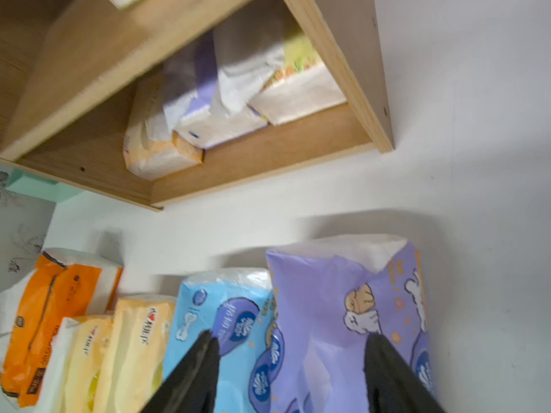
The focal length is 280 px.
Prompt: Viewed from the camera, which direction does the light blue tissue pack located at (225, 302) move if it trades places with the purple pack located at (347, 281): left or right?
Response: Right.

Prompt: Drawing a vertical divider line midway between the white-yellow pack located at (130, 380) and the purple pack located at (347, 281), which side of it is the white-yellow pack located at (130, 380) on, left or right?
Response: Left.

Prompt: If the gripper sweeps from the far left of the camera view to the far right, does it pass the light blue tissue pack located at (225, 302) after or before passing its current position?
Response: Before.

